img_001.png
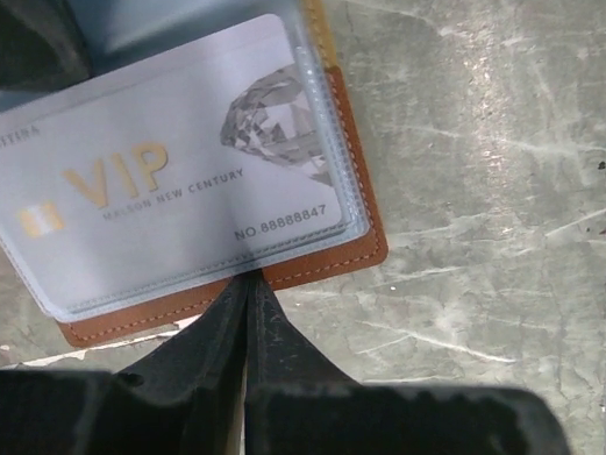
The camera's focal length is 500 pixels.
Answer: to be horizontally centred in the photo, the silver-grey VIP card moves right.
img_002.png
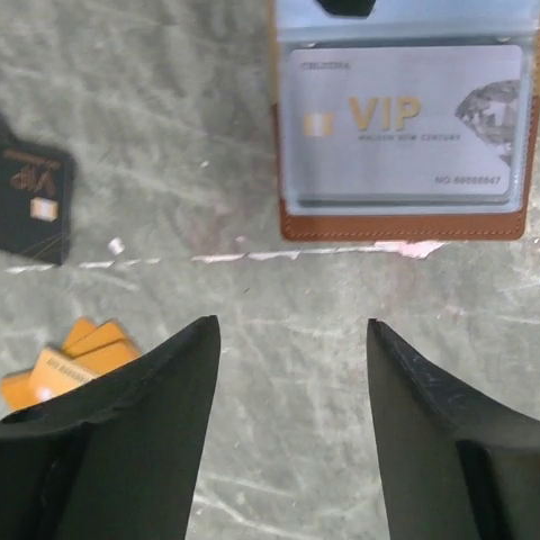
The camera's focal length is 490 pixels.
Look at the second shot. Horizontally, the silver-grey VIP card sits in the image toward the right.
